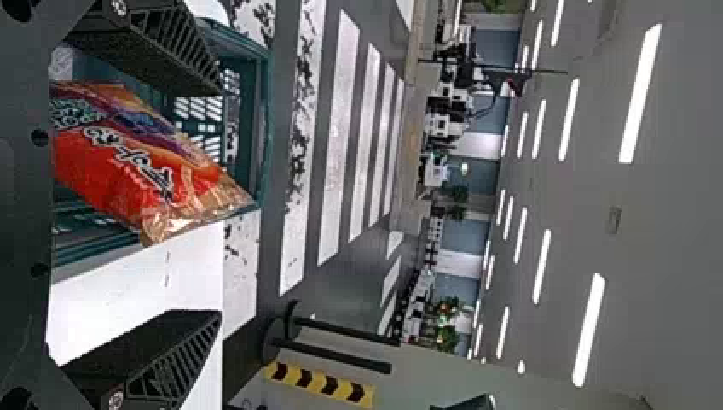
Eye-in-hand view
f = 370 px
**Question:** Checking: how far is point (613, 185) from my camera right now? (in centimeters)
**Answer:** 379 cm

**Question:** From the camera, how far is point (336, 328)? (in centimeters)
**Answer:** 290 cm

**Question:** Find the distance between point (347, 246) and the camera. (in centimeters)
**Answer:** 422 cm

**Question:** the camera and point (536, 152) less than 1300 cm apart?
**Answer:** yes

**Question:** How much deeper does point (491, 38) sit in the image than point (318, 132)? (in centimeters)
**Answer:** 982 cm

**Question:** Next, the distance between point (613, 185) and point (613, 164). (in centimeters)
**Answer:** 24 cm

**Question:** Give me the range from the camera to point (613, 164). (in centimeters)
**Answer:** 387 cm

